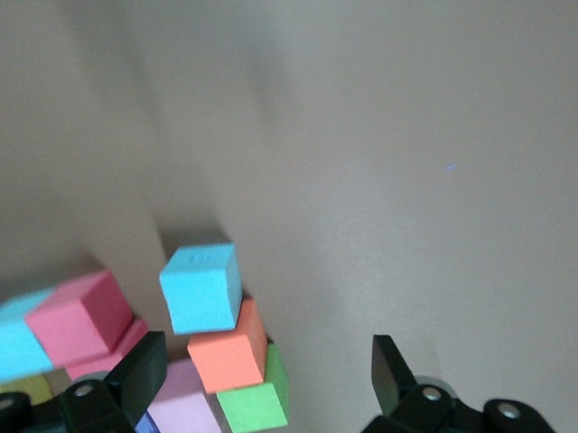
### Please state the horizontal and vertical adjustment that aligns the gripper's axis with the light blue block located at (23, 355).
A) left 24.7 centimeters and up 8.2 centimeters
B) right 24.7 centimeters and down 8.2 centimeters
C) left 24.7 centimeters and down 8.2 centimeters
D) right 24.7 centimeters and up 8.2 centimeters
C

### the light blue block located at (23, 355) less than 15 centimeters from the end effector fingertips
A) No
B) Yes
A

